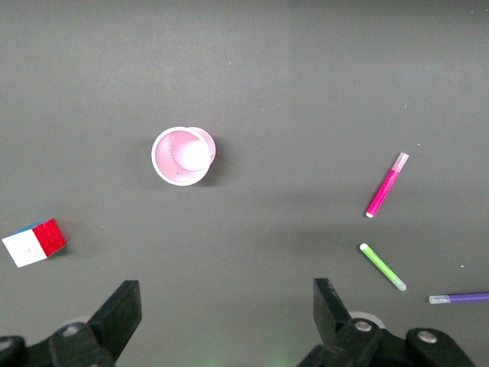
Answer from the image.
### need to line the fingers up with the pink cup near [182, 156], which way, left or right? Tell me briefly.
Left, judging by the image.

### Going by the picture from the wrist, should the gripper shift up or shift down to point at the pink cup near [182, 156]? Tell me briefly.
Direction: up.

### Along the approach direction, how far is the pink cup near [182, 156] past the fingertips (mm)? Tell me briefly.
The pink cup near [182, 156]: 390 mm.

